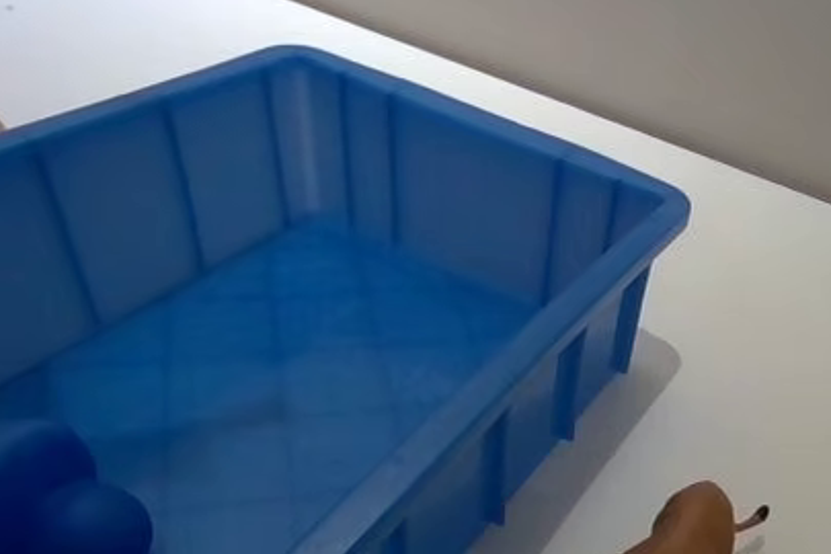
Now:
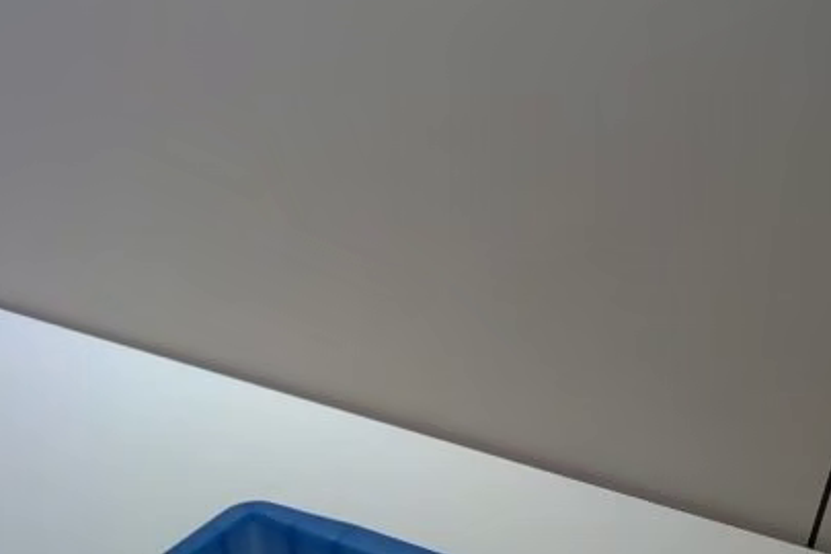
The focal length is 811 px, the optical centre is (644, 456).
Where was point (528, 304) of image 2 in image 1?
out of view
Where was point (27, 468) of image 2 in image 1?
[63, 50]
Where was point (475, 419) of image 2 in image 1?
[552, 63]
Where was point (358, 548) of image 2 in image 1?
[415, 102]
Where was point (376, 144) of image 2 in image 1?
out of view
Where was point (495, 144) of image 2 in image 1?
out of view
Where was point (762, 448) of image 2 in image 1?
out of view
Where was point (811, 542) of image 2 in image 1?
out of view
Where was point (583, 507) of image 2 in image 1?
[665, 165]
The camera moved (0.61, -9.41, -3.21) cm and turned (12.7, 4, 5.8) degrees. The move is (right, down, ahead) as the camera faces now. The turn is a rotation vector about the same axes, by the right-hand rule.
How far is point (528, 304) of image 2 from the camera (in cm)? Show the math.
Same point in image 1: out of view, so can't triangulate
Depth ≈ 51.4 cm
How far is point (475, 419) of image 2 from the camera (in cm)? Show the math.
Same point in image 1: (552, 63)
Lens distortion: small
With the camera's turn undone = (552, 63) rotated by (-12.7, -4, -5.8) degrees = (475, 276)
Shift in y = 276 − 419 = -143 px
Pixels from centre = 276 − 456 = -180 px
Depth = (focal length × move down − pixels from centre × move ahead) ÷ shift = (811 × (-9.41) − (-180) × (-3.21)) ÷ (-143) = (-7631.51 − 577.8) ÷ (-143) = -8209.31 ÷ (-143) = 57.4 cm
